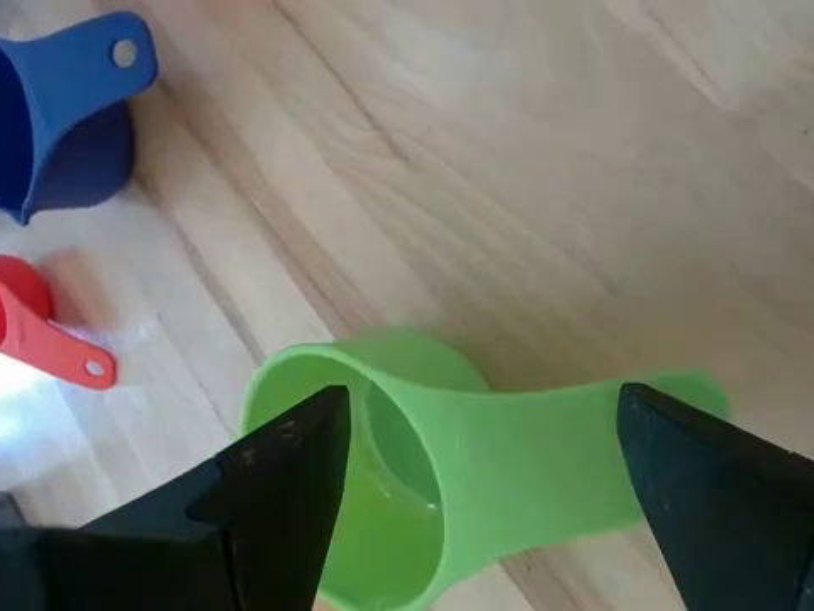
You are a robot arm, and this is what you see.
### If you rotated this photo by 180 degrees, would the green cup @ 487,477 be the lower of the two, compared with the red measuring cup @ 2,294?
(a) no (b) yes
(a)

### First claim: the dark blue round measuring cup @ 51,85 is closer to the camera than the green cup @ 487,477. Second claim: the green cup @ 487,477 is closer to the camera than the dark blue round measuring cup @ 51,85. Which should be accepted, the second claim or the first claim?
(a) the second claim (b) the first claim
(a)

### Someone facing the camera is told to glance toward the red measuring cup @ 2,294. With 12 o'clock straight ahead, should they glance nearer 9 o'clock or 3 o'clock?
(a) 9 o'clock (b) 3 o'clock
(b)

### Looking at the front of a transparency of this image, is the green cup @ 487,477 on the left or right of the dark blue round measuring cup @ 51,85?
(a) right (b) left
(a)

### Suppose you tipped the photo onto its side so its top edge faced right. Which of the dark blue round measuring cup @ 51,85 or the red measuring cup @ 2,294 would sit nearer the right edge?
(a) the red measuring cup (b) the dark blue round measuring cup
(b)

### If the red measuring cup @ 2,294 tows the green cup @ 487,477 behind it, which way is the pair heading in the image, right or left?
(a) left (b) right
(a)

